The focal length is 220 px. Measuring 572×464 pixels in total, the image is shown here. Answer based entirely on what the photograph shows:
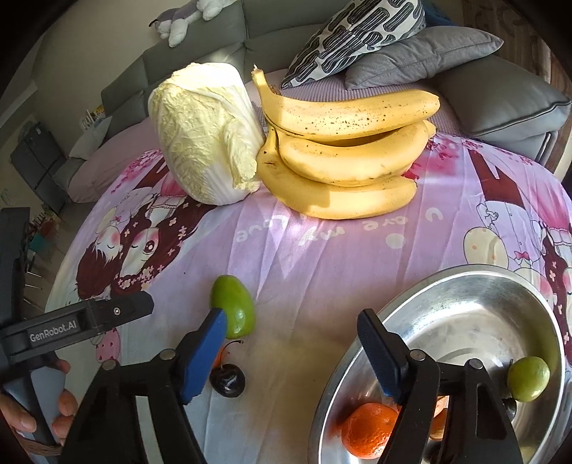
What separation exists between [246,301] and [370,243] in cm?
11.8

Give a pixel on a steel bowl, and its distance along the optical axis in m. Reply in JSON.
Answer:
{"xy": [465, 307], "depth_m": 0.132}

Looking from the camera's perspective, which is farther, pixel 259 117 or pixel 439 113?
pixel 439 113

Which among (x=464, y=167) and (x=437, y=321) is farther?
(x=464, y=167)

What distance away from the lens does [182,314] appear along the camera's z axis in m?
0.194

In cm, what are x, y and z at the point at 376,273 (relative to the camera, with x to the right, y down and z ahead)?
(7.1, 1.8, 17.1)

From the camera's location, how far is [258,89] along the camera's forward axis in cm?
16.4

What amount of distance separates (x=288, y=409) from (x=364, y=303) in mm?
102

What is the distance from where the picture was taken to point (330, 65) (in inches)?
13.64

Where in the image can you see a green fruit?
[527,378]

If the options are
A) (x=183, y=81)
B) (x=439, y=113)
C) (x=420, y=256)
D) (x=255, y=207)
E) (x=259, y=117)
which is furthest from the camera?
(x=439, y=113)

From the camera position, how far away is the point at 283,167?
0.667 feet

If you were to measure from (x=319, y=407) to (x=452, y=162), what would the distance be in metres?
0.314

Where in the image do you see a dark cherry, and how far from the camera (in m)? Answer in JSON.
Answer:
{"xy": [227, 382], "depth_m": 0.139}

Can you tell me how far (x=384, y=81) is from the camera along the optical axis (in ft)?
1.088

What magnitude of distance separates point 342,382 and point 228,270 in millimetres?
143

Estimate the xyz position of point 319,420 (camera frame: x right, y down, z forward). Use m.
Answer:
(0.017, 0.101, 0.102)

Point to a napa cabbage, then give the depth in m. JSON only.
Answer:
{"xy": [203, 131], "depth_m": 0.150}

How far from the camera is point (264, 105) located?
0.167 meters

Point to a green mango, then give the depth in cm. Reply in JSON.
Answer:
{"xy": [233, 305], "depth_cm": 16.1}

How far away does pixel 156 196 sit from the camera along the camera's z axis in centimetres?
31.3

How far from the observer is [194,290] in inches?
8.07
